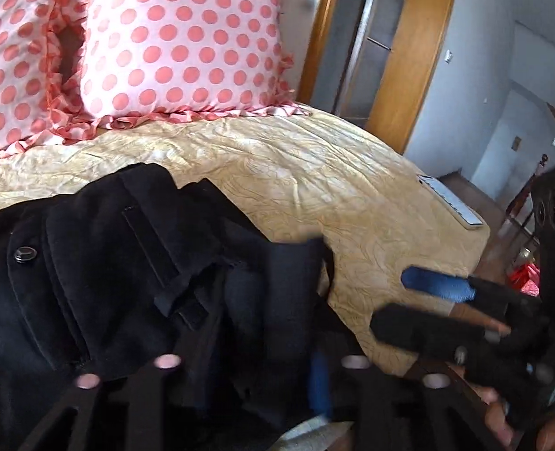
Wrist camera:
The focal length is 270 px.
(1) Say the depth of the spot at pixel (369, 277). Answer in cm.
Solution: 20.9 cm.
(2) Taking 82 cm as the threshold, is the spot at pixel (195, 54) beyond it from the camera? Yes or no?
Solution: No.
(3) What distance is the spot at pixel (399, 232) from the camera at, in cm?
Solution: 27.7 cm.
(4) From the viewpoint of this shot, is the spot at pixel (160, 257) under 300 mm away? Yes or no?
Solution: Yes.
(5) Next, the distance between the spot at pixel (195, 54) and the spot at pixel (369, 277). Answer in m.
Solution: 0.403 m.
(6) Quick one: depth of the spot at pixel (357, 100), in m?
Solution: 1.468 m.
